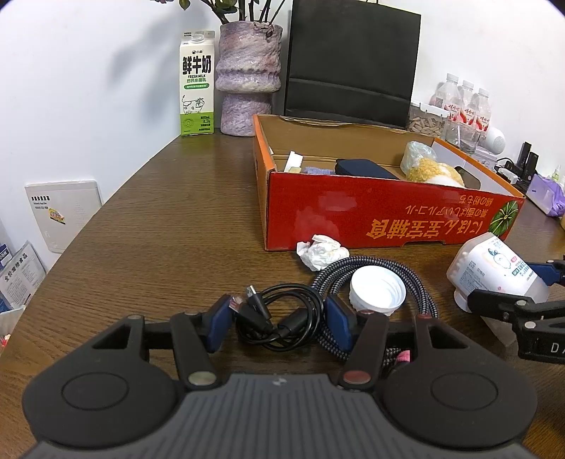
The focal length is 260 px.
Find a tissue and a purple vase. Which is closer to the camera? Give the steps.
Tissue: at (324, 250), depth ≈ 19.1 cm
Purple vase: at (248, 69), depth ≈ 41.4 cm
Compare the depths: 19.1 < 41.4
Closer: tissue
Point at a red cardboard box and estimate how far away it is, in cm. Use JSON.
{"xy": [362, 212], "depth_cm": 20.4}
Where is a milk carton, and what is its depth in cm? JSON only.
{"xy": [197, 45], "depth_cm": 40.4}
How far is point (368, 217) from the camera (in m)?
0.208
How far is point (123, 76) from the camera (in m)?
0.503
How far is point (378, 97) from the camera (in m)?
0.454
